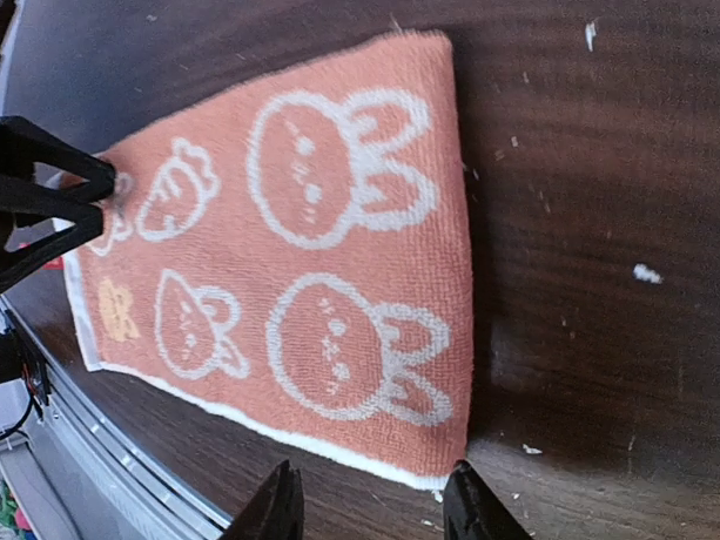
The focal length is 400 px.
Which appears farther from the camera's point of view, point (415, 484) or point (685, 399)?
point (415, 484)

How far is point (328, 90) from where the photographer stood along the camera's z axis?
0.360ft

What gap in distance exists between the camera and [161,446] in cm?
22.5

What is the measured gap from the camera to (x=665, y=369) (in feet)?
0.287

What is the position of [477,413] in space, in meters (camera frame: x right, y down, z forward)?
(0.037, 0.046, 0.118)

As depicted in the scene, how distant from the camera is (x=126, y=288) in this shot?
7.50 inches

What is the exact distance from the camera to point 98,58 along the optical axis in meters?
0.215

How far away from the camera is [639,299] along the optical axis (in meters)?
0.090

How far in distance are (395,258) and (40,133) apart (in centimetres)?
20.6

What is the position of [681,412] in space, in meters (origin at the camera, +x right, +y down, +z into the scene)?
(0.094, 0.042, 0.085)

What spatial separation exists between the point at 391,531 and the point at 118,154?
0.227 meters

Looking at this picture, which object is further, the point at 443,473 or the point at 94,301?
the point at 94,301

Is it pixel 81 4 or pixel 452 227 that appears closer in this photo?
pixel 452 227

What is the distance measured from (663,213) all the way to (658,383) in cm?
4.8

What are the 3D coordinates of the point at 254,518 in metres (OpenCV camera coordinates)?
(-0.021, 0.049, 0.066)

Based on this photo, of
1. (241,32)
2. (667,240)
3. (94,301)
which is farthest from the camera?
(94,301)

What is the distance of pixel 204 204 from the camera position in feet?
0.487

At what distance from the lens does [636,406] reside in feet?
0.303

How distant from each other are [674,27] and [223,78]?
16.8 cm

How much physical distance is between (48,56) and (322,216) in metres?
0.397

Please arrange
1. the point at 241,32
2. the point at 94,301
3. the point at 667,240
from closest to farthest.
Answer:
the point at 667,240
the point at 241,32
the point at 94,301

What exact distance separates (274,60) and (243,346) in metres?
0.112

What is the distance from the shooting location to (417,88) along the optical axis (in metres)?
0.097
